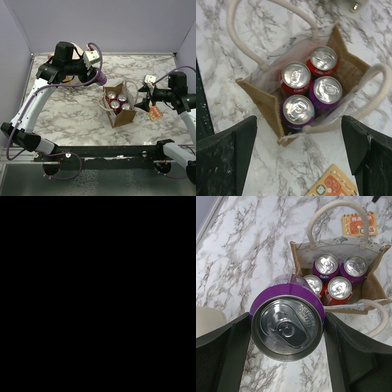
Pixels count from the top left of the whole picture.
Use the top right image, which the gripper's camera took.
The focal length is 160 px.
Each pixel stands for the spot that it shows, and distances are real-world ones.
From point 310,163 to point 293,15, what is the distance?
41.1 cm

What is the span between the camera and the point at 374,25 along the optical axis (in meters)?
0.48

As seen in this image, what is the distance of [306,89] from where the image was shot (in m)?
0.31

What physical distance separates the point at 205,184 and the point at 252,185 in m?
0.33

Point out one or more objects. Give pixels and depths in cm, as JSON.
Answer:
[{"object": "bag", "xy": [267, 104], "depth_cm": 30.0}]

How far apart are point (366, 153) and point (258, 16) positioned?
1.591 feet

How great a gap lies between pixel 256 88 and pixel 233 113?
177mm

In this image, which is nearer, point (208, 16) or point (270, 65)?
point (270, 65)

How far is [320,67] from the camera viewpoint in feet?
1.02

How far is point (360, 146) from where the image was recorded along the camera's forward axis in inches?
3.87

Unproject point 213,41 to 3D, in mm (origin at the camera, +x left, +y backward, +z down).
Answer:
(213, -444, -150)

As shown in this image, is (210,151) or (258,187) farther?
(258,187)

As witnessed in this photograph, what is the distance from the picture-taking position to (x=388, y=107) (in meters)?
0.41

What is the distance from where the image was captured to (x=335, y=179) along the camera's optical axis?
1.178ft

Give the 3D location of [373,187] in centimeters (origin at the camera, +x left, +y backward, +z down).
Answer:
(-4.2, -8.0, 4.7)

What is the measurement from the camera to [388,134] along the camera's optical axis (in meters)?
0.40

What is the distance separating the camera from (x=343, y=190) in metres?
0.35

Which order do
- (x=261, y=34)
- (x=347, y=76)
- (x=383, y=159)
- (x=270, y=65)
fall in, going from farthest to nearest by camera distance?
(x=261, y=34), (x=347, y=76), (x=270, y=65), (x=383, y=159)
